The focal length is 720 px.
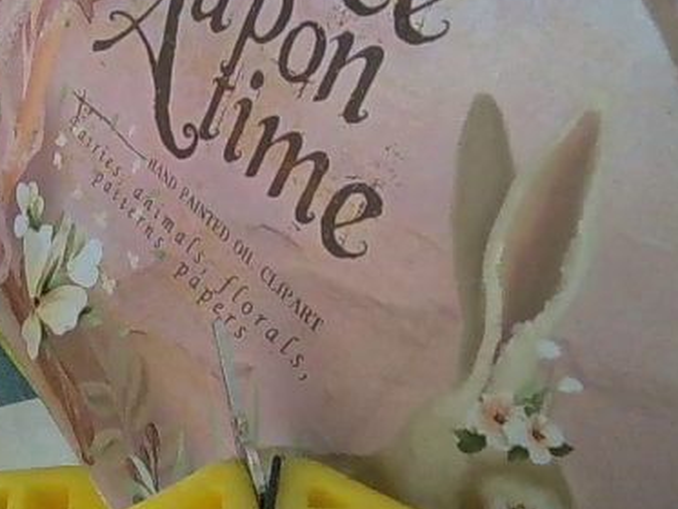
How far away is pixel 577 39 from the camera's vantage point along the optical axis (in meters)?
0.07

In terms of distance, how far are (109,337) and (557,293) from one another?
8.2 cm

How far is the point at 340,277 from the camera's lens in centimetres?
9.4

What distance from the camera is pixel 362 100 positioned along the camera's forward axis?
91 mm

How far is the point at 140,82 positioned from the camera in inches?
4.72

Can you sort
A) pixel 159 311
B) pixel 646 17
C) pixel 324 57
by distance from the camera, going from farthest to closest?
pixel 159 311 → pixel 324 57 → pixel 646 17

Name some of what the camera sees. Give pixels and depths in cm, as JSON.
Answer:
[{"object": "key", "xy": [237, 406], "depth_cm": 10.5}]

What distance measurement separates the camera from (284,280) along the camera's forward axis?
100 mm

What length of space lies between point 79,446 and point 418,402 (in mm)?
76

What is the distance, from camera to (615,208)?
2.88 inches

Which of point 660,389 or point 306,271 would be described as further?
point 306,271

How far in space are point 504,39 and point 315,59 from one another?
0.03m

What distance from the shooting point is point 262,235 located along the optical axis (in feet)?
0.34

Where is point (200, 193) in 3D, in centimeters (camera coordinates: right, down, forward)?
(-2.2, -1.0, 11.1)

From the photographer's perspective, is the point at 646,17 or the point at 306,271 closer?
the point at 646,17

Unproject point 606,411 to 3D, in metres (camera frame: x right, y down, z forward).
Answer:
(0.026, 0.015, 0.074)

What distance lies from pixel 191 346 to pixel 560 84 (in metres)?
0.07

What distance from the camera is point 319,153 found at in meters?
0.10
